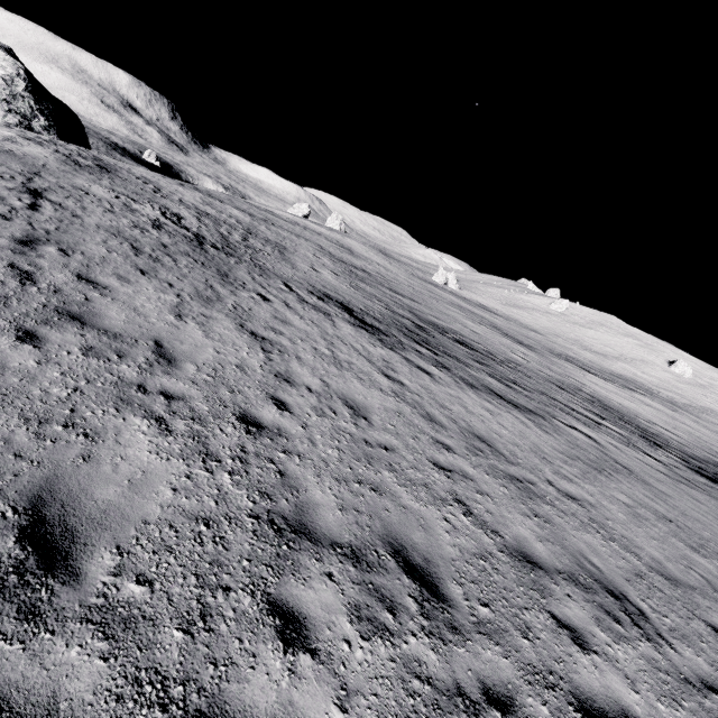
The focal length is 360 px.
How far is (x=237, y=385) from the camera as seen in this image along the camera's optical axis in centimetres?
707

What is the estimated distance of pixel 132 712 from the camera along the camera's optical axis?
254 cm

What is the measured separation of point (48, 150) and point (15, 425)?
2551 centimetres

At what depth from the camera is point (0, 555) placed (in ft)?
9.93

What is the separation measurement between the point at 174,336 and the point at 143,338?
2.32 feet

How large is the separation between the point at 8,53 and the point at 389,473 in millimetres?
47641

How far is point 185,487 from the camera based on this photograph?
443cm

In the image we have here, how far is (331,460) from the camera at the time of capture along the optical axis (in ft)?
20.3

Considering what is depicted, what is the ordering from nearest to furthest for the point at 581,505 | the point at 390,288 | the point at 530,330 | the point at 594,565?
the point at 594,565
the point at 581,505
the point at 390,288
the point at 530,330

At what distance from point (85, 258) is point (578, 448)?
55.1 feet

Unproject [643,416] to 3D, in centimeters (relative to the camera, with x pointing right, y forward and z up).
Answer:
(2271, 2867, -461)

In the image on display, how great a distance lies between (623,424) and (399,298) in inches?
708

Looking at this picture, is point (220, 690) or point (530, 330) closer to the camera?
point (220, 690)

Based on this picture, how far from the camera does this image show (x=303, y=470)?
18.5 feet

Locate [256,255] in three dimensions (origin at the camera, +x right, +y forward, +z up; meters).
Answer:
(-5.81, 20.33, 5.88)

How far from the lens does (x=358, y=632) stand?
3.74 m

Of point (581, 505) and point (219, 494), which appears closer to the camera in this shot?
point (219, 494)

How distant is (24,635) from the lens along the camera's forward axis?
2660 mm

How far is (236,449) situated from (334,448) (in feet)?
6.03

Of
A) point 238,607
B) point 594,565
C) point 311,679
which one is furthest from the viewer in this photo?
point 594,565

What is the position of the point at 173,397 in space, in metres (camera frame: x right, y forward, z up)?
(-3.04, 5.88, -0.63)

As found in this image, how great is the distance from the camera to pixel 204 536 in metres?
3.96

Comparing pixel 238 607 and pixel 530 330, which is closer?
pixel 238 607
